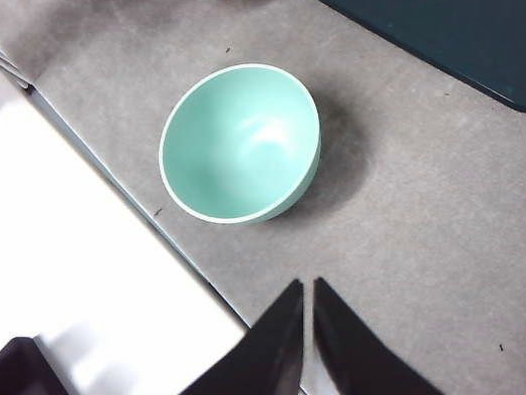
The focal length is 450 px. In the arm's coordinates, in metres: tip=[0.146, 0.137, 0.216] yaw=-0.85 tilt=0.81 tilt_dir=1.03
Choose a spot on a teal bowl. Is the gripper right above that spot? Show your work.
Teal bowl: pixel (241, 140)
Going straight down, the gripper lands at: (396, 340)
Error right in the image: about -0.113 m
Error up in the image: about 0.156 m
Image right, in the arm's axes = (cos(yaw), sin(yaw)) = (cos(-0.85), sin(-0.85)) = (0.660, -0.751)
Image up, in the arm's axes = (-sin(yaw), cos(yaw)) = (0.751, 0.660)
Move = error right * image right + error up * image up = -0.113 * (0.660, -0.751) + 0.156 * (0.751, 0.660) = (0.043, 0.188) m
Goal = tip + move = (0.146, 0.137) + (0.043, 0.188) = (0.189, 0.325) m
Length of the move = sqrt(0.043^2 + 0.188^2) = 0.193 m
Lined up (within 0.02 m)? 0.193 >= 0.02, so no
